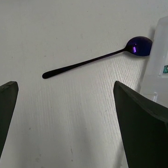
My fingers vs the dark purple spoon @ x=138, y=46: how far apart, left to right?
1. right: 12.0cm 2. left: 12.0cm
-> 1
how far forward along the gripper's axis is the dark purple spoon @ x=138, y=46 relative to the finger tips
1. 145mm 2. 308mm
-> 1
